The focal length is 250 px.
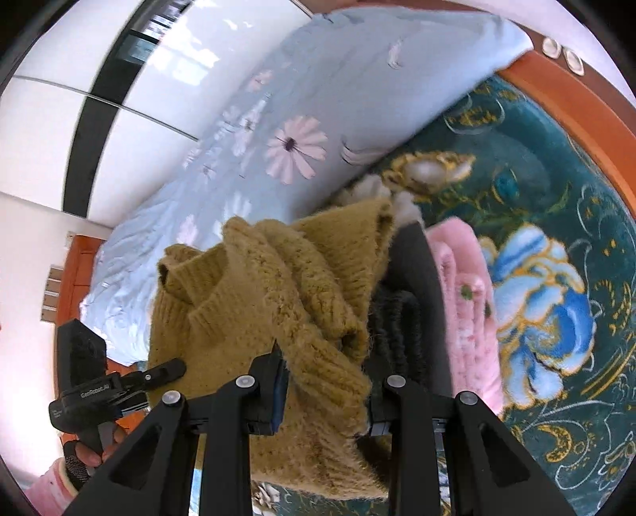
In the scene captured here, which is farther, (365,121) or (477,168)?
(365,121)

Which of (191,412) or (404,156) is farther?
(404,156)

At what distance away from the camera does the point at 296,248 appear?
0.112m

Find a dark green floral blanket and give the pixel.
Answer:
(557, 222)

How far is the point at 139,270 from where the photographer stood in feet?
2.807

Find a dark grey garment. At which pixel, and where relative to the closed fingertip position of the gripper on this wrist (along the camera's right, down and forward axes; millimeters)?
[410, 286], offset (69, -26, 47)

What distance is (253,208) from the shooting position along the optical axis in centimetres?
40.3

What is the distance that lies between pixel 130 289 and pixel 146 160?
90.2 cm

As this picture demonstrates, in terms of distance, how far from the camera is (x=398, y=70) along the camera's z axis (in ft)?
0.823

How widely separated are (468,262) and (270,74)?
0.796m

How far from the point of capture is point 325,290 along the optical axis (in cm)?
9.6

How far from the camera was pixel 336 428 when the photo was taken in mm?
76

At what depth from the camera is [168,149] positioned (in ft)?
3.831

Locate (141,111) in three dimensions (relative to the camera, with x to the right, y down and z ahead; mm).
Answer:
(-1002, -917, 879)

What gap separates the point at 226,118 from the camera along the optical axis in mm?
722

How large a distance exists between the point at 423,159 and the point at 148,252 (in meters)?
1.072

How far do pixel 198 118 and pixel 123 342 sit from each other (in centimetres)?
126.0

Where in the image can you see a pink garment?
(465, 302)

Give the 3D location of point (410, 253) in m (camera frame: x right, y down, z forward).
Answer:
(0.072, -0.014, 0.179)

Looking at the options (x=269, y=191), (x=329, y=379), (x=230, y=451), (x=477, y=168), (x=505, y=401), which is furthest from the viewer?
(x=269, y=191)
